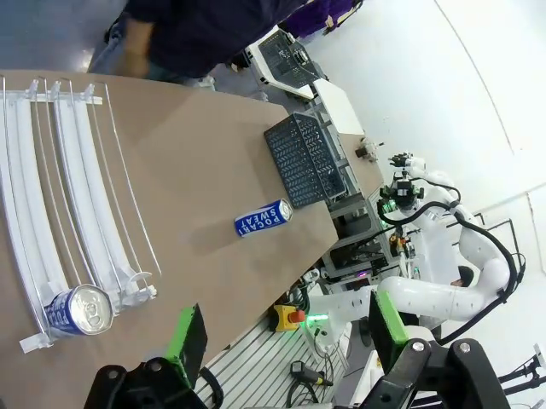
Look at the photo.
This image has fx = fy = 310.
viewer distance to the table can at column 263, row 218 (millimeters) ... 685
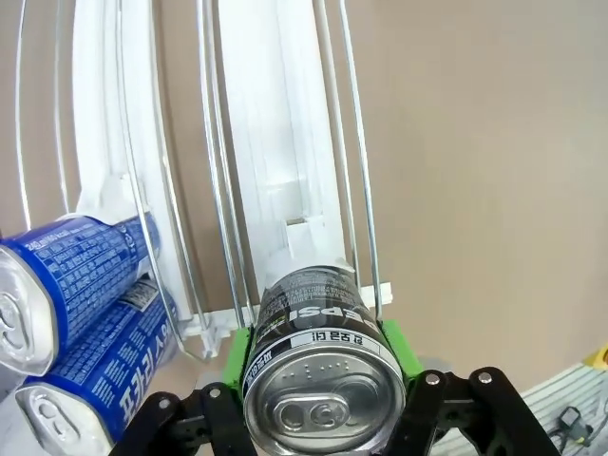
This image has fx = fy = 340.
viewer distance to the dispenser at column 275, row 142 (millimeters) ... 221
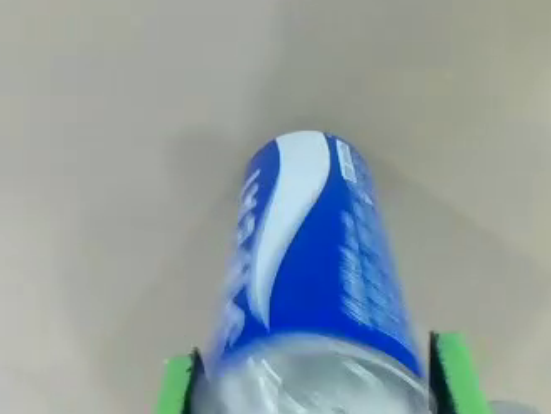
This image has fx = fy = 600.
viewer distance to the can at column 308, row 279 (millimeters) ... 133
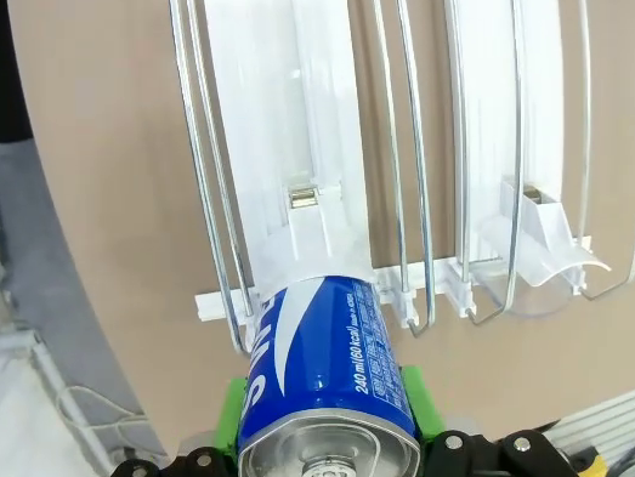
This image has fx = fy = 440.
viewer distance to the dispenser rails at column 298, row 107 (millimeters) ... 202
